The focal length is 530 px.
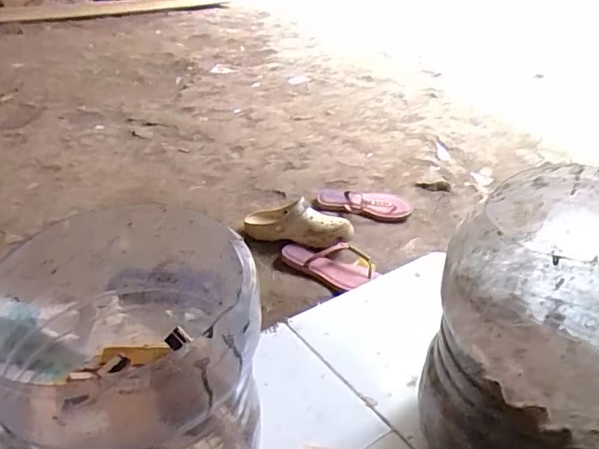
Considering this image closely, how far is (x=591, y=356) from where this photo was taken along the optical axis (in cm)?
42.4

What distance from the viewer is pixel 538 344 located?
17.27 inches

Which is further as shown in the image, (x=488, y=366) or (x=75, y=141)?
(x=75, y=141)

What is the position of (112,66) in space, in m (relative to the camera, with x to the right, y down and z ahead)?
(-0.854, -0.723, 2.401)

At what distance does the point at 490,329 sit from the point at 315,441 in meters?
0.303

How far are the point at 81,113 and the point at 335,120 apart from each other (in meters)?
0.852

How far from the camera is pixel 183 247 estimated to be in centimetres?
58.0

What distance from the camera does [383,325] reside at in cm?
83.1

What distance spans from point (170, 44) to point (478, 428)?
2583 millimetres

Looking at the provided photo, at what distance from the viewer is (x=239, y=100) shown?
1.825 m

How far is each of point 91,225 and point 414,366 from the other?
1.581 ft

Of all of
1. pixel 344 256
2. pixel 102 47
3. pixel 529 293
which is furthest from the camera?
pixel 102 47

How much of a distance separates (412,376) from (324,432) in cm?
15.5

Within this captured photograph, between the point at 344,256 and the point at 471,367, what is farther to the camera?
the point at 344,256

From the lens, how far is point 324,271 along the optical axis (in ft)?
3.485

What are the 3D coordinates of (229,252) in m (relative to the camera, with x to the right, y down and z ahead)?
(-0.076, 0.031, 0.571)

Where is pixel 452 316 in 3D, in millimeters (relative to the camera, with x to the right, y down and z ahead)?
(152, 92, 522)

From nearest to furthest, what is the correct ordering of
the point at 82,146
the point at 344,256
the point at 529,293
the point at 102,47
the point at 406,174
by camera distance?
the point at 529,293
the point at 344,256
the point at 406,174
the point at 82,146
the point at 102,47

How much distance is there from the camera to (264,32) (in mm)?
2357

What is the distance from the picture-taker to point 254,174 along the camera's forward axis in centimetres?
138.5

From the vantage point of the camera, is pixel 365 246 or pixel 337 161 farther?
pixel 337 161

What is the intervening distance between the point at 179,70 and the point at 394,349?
5.587ft

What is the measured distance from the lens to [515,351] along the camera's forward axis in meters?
0.452
